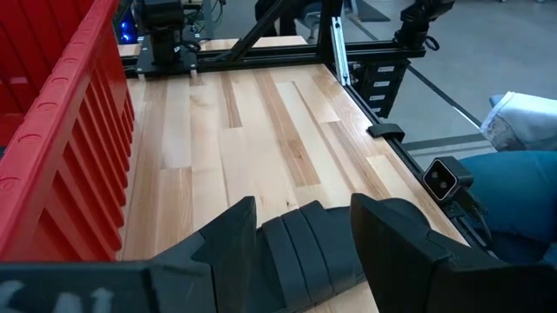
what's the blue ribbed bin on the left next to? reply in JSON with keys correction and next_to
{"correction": "the ribbed bin is red, not blue", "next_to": "wooden tabletop"}
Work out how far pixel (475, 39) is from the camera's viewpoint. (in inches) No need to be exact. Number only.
133
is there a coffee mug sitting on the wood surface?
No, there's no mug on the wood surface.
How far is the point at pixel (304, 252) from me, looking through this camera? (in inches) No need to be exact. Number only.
11
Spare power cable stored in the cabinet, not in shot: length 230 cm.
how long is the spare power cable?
The spare power cable is 230 cm long.
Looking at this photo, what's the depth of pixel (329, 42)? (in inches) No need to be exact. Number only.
26
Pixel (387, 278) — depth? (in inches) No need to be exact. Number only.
3
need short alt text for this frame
Wrist camera view of a dark gripper over a light wood tabletop, with a ribbed red bin on the left and black framing around the edge.
